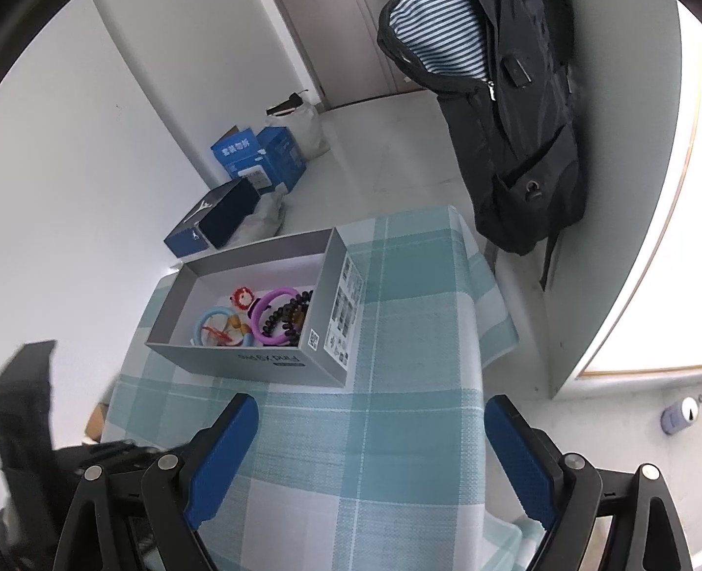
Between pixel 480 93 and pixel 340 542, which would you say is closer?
pixel 340 542

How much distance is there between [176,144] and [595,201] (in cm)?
142.9

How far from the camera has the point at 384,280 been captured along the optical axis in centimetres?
25.0

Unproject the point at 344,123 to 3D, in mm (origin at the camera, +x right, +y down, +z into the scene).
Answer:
(-61, -1097, 1837)

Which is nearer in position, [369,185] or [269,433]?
[269,433]

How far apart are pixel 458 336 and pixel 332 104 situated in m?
2.530

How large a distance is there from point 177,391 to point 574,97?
527mm

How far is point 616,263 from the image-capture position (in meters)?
0.224

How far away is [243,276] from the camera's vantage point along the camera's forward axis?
0.929 ft

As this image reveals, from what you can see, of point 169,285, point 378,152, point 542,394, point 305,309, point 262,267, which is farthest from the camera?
point 378,152

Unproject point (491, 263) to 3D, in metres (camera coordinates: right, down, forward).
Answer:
(0.355, -0.062, 0.710)

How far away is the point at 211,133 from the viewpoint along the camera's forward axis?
1270 millimetres

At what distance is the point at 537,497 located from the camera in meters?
0.053

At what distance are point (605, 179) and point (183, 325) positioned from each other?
46.4cm

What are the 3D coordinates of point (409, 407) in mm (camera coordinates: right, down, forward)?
(36, 76, 178)

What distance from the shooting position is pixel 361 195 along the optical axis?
3.797 ft

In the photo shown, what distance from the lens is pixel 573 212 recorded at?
31.1cm

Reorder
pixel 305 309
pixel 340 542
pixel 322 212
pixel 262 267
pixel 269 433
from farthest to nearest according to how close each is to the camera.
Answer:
1. pixel 322 212
2. pixel 262 267
3. pixel 305 309
4. pixel 269 433
5. pixel 340 542

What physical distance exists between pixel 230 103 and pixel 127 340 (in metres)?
1.299

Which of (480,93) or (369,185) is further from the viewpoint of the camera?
(369,185)

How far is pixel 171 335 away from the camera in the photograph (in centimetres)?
25.8

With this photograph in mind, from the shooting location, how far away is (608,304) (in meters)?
0.246

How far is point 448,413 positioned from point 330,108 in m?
2.578
